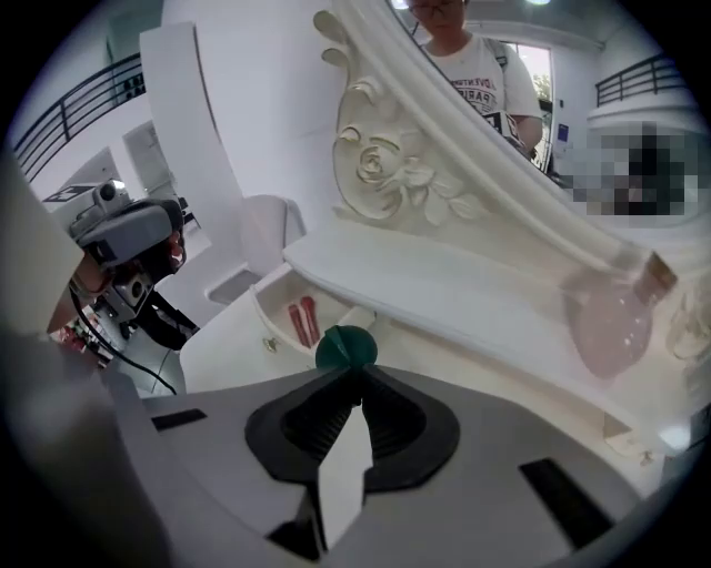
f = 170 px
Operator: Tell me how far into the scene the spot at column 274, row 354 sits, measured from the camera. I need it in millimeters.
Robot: 233mm.
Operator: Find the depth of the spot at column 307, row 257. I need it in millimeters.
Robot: 228mm.
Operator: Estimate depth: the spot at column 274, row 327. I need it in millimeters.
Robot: 171mm.
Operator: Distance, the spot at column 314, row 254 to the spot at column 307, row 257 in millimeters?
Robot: 12mm.
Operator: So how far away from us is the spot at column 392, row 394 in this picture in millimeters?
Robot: 73mm.
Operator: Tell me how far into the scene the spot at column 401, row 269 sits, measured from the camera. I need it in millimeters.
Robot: 185mm.
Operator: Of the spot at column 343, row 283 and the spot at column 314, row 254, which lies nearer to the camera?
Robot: The spot at column 343, row 283.
